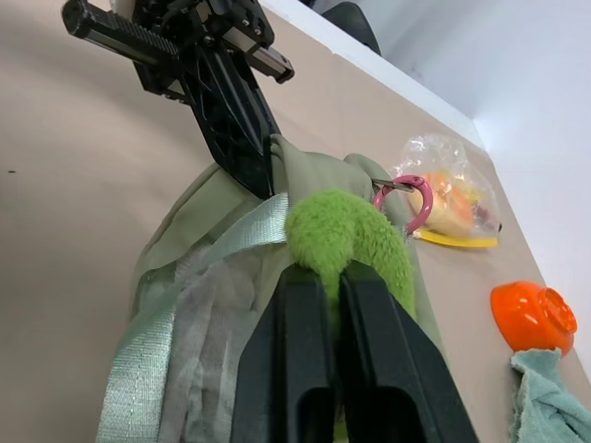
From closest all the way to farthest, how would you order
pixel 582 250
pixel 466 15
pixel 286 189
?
pixel 286 189
pixel 582 250
pixel 466 15

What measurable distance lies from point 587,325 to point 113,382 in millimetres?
565

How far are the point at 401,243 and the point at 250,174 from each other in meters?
0.07

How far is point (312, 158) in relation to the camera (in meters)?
0.13

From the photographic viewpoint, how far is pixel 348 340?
2.85 inches

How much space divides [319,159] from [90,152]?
0.701ft

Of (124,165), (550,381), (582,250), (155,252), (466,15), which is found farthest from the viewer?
(466,15)

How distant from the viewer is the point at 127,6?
0.520 ft

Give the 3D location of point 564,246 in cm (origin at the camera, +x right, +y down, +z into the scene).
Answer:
(37.5, 3.5, 54.9)

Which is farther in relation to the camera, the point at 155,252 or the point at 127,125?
the point at 127,125

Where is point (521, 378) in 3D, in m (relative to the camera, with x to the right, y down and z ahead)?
(0.240, 0.167, 0.415)

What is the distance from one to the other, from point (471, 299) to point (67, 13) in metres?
0.45

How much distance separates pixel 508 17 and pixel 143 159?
2.753ft

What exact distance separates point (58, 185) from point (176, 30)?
15.0 cm

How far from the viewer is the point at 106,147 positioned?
0.29 metres

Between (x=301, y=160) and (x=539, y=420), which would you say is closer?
(x=301, y=160)

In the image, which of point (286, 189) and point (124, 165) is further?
point (124, 165)

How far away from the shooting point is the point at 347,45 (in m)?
0.69

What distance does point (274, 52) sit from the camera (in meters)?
0.18

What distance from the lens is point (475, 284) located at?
471mm

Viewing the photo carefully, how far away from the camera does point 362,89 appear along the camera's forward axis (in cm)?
61.8

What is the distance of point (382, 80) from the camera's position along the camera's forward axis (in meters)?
0.69

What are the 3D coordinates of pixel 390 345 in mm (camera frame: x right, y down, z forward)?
(16, 21, 66)
